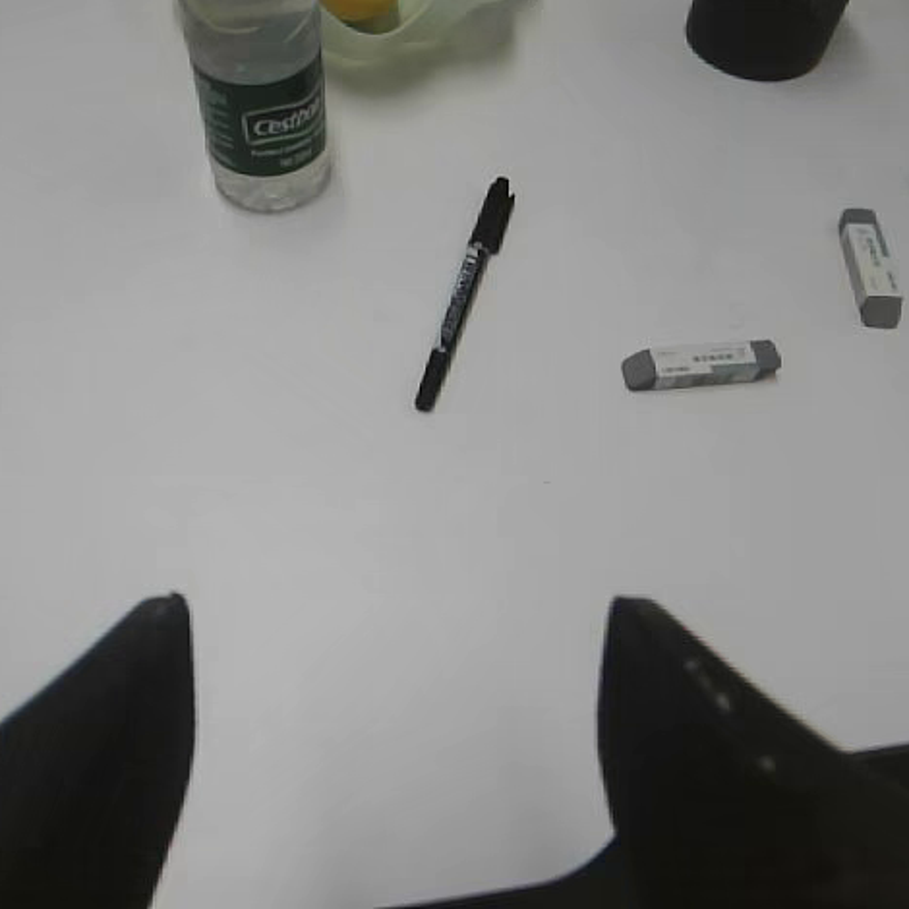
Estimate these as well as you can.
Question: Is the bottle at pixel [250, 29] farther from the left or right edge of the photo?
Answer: right

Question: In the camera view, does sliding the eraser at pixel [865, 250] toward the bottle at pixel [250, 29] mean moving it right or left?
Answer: left

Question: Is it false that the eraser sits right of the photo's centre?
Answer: no

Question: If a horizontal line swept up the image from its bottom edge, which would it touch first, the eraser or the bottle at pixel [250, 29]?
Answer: the eraser

